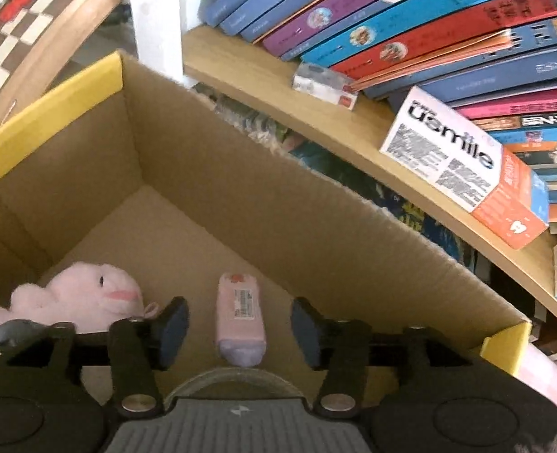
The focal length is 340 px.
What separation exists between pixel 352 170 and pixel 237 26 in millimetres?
180

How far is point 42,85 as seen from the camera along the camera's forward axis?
232mm

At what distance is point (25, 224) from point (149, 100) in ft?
0.341

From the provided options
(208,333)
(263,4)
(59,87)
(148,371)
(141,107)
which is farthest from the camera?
(263,4)

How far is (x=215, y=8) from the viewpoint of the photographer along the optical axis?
287 mm

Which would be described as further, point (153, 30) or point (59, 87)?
point (153, 30)

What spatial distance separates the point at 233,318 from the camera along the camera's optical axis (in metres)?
0.176

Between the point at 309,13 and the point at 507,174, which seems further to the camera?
the point at 309,13

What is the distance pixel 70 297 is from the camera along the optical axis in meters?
0.141

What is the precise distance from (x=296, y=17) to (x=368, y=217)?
22.1 centimetres

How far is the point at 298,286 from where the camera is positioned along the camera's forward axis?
19.9cm

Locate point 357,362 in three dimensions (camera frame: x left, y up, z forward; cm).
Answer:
(-1.9, -3.2, 7.3)

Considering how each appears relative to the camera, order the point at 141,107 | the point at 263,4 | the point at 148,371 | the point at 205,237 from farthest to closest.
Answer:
the point at 263,4
the point at 205,237
the point at 141,107
the point at 148,371

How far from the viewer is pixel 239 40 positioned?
30.2cm

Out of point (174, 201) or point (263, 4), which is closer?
point (174, 201)

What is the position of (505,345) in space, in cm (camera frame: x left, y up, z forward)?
(-9.2, -4.7, 10.7)

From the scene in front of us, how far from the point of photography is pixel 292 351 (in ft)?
0.675

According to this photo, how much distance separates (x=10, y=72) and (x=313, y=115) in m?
0.261

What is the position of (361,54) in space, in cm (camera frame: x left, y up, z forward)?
(-7.3, 14.2, 25.1)

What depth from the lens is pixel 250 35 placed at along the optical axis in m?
0.294

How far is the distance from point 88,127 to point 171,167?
56 millimetres

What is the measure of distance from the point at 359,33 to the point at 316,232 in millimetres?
187

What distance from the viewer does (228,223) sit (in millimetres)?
201
